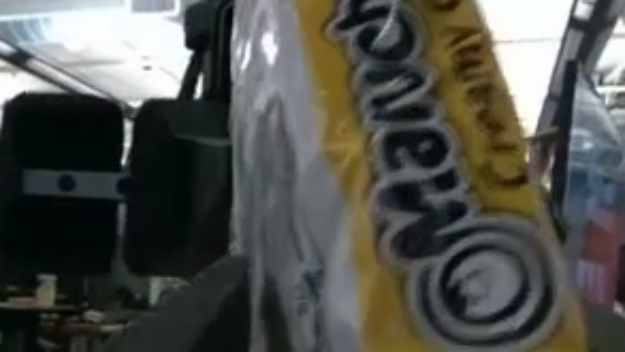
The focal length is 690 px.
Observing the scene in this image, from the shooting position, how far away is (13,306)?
406.1 centimetres

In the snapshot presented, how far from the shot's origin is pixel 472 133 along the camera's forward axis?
0.076 meters

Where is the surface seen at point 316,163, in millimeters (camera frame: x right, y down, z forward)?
(0, -2, 81)

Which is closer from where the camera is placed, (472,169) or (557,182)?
(472,169)

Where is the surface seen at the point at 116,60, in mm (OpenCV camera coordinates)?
(-1348, -790, 4711)

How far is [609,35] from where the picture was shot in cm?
259.8

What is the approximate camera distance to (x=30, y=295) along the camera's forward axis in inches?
164.10

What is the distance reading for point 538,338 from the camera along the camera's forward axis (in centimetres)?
6.8

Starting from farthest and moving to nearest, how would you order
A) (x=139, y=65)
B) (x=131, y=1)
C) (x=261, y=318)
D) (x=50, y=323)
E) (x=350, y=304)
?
(x=139, y=65) > (x=50, y=323) > (x=131, y=1) > (x=261, y=318) > (x=350, y=304)

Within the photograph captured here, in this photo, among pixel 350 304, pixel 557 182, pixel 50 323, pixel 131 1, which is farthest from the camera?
pixel 50 323

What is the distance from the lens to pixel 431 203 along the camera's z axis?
74 mm

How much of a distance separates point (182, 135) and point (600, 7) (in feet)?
8.082

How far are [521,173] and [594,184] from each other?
1062mm

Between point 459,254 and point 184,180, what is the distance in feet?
0.539

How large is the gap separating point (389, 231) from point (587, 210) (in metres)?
1.027

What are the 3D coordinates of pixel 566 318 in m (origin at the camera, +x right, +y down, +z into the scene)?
(0.025, 0.014, 0.068)

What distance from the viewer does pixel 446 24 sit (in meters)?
0.082

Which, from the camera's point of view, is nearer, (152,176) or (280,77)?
(280,77)

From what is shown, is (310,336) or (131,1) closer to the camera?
(310,336)

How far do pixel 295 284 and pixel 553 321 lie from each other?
3.1 cm

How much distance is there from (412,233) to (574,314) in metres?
0.018

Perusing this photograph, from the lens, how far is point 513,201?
7.3 cm

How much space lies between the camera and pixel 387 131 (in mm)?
78
